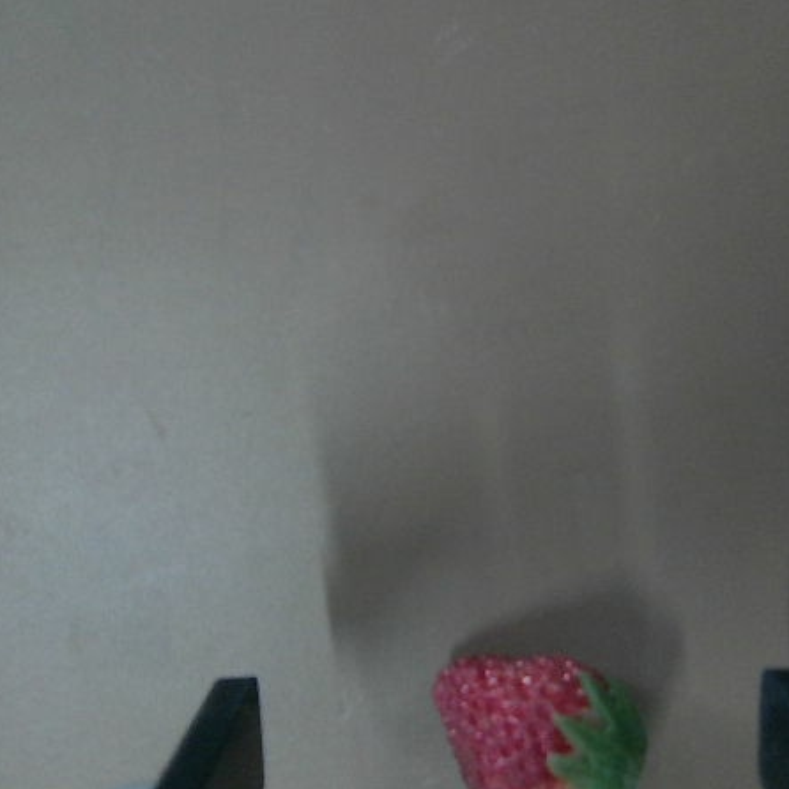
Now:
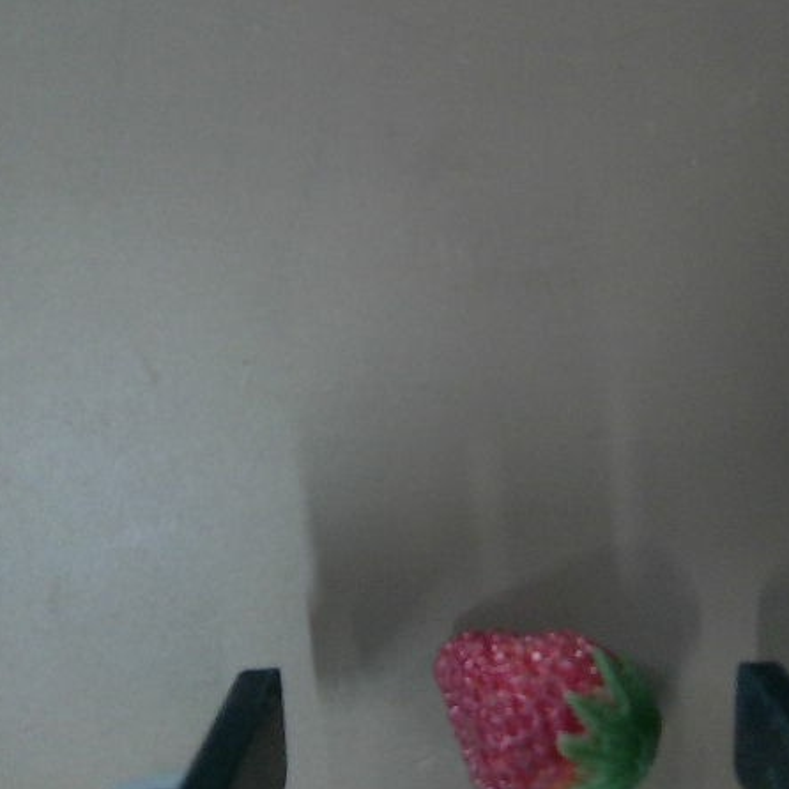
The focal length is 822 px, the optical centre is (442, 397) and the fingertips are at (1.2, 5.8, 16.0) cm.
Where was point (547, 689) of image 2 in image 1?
[537, 711]
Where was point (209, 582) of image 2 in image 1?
[220, 618]
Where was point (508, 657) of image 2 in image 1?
[500, 682]
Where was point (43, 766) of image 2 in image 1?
out of view
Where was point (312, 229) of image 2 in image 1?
[302, 290]
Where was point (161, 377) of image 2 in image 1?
[167, 430]
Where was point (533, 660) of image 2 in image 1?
[524, 684]
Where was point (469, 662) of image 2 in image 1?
[465, 687]
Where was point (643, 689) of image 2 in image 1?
[627, 708]
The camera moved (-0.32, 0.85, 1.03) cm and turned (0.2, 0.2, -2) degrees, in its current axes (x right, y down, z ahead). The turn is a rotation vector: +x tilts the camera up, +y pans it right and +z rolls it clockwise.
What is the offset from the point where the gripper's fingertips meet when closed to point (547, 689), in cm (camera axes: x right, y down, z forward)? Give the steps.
In image 1: (537, 711)
Lens distortion: small
With the camera's turn undone = (537, 711) rotated by (-0.2, -0.2, 2) degrees = (523, 717)
Shift in y = 717 - 689 = 28 px
Pixels from centre = 717 - 397 = 320 px
Depth = (focal length * move down - pixels from centre * move ahead) / shift = (822 * 0.85 - 320 * 1.03) / 28 = (698.7 - 329.6) / 28 = 369.1 / 28 = 13.2 cm
Right of the camera = (x - centre x) * depth / focal length = (547 - 442) * 13.2 / 822 = 1.7 cm
Down from the camera = (y - centre y) * depth / focal length = (689 - 397) * 13.2 / 822 = 4.7 cm
Offset = (right, down, depth) - fingertips = (1.7, 4.7, 13.2) - (1.2, 5.8, 16.0) = (0.5, -1.1, -2.8) cm
Between the fingers? maybe
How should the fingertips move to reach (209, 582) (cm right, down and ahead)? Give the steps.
In image 1: (220, 618)
Lens distortion: small
With the camera's turn undone = (220, 618) rotated by (-0.2, -0.2, 2) degrees = (209, 613)
Shift in y = 613 - 582 = 31 px
Pixels from centre = 613 - 397 = 216 px
Depth = (focal length * move down - pixels from centre * move ahead) / shift = (822 * 0.85 - 216 * 1.03) / 31 = (698.7 - 222.48) / 31 = 476.22 / 31 = 15.4 cm
Right of the camera = (x - centre x) * depth / focal length = (209 - 442) * 15.4 / 822 = -4.4 cm
Down from the camera = (y - centre y) * depth / focal length = (582 - 397) * 15.4 / 822 = 3.5 cm
Offset = (right, down, depth) - fingertips = (-4.4, 3.5, 15.4) - (1.2, 5.8, 16.0) = (-5.6, -2.3, -0.6) cm
Between the fingers? no
